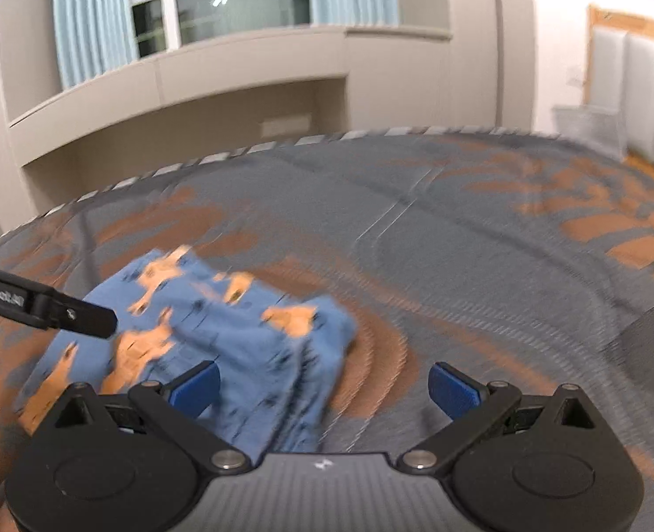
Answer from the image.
Would you say the pants at [232, 332] sits under 3 inches away from the camera?
A) Yes B) No
B
Would you say the point at [575, 266] sits under 20 inches away from the camera?
A) Yes B) No
A
Would you say the point at [180, 218] sits under 40 inches away from the camera?
A) Yes B) No
A
Would you say the point at [464, 403] sits under 1.6 inches away from the camera?
A) Yes B) No
B
Would you say the point at [338, 256] sits under 8 inches away from the camera?
A) Yes B) No
B
